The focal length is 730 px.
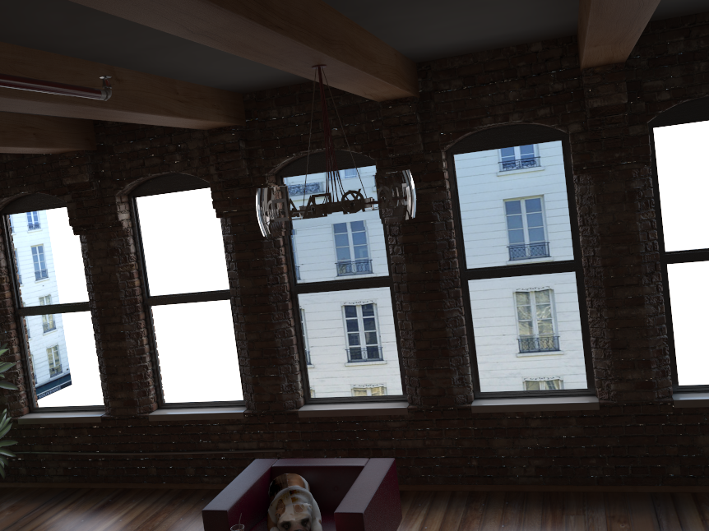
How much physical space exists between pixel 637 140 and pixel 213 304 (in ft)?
12.3

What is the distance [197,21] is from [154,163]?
400 cm

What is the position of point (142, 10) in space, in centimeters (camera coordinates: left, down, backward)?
(66, -80, -223)

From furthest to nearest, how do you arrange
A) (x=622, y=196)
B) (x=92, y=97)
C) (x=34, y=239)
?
(x=34, y=239) > (x=622, y=196) > (x=92, y=97)

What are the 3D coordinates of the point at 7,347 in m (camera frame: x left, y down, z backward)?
(3.39, 0.80, -7.09)

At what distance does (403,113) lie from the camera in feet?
17.8

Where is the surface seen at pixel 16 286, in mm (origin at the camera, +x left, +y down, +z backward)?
(3334, 207, -7118)

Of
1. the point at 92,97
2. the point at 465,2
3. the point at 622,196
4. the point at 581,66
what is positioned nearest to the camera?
the point at 92,97

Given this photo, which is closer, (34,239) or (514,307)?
(514,307)

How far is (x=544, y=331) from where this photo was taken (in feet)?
18.9

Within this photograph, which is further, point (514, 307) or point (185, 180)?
point (185, 180)

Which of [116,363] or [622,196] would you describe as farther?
[116,363]

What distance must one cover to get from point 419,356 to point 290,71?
2.91 meters

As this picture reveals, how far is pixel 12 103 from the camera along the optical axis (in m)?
3.55

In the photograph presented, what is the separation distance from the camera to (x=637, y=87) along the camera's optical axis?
5.13 meters

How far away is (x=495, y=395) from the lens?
233 inches

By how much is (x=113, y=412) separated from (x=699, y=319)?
5.04 metres

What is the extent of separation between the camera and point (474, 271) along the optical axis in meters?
5.82

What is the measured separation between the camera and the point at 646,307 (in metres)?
5.36

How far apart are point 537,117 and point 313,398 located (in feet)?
9.80

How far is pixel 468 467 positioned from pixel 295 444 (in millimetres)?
1466

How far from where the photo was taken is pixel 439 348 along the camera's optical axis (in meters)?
5.83

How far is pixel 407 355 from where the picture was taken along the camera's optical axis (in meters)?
5.96
